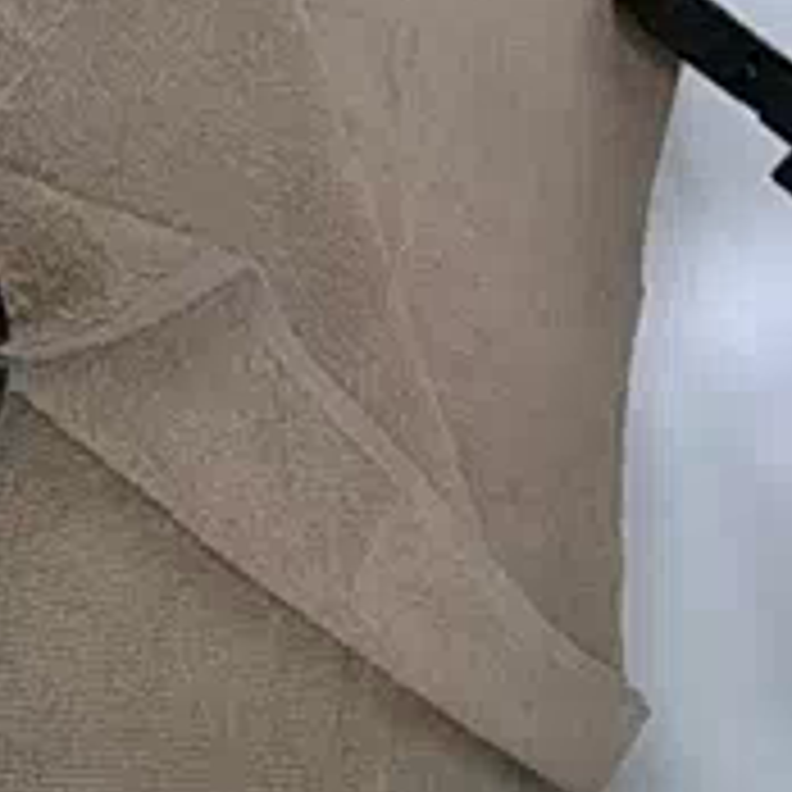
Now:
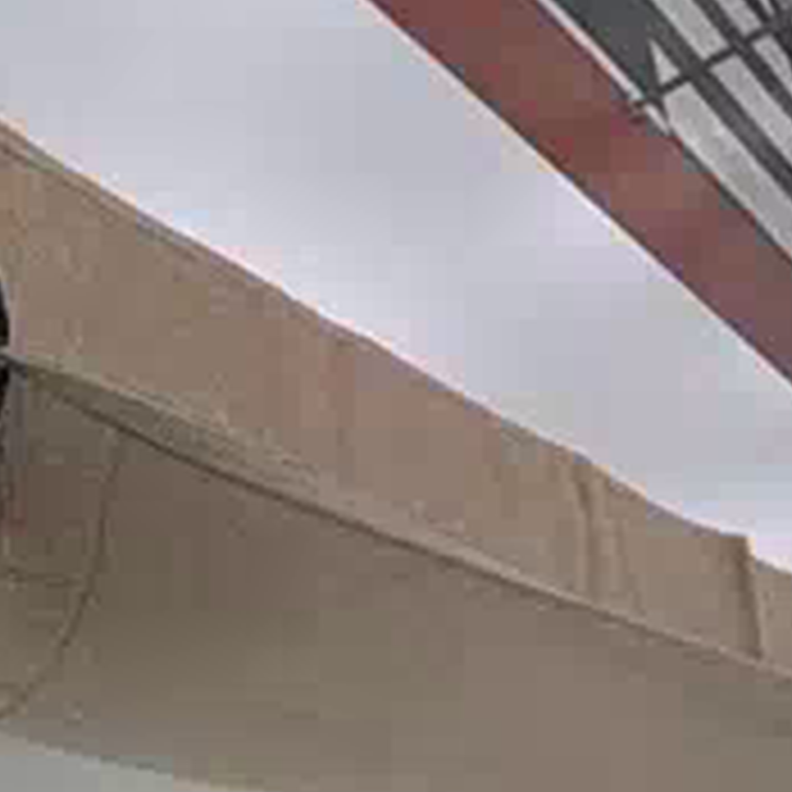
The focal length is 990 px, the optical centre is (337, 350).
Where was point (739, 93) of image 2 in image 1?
out of view
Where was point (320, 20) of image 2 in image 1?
out of view
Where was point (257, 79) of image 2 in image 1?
out of view
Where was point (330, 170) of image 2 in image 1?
out of view
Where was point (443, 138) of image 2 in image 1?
out of view
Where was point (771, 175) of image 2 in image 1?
out of view
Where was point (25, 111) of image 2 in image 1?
out of view
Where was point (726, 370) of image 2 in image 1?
out of view
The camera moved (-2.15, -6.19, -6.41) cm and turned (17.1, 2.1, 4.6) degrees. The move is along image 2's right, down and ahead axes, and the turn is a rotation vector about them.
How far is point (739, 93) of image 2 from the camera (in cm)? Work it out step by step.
In image 1: out of view, so can't triangulate
Estimated depth ~ 498.8 cm
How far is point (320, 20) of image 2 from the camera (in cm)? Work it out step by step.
In image 1: out of view, so can't triangulate
Estimated depth ~ 55.6 cm
